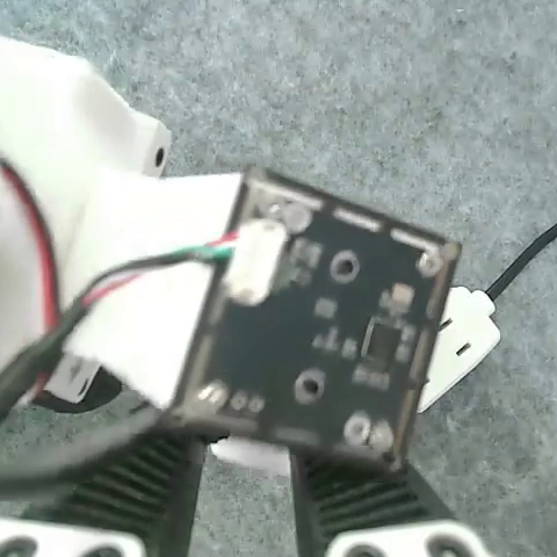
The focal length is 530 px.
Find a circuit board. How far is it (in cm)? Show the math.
Location: (312, 347)
Opposite edges: (283, 445), (358, 205)
Span in the image = √((358 − 283)² + (445 − 205)²) = 251 px
True span ≈ 4.3 cm
Distance from the camera = focal length × true span ÷ span in the image = 530 × 4.3 ÷ 251 = 9.1 cm
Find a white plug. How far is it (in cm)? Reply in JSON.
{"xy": [469, 335], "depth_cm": 20.9}
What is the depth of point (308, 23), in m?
0.241
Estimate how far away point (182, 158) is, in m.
0.221
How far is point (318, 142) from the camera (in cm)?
23.1
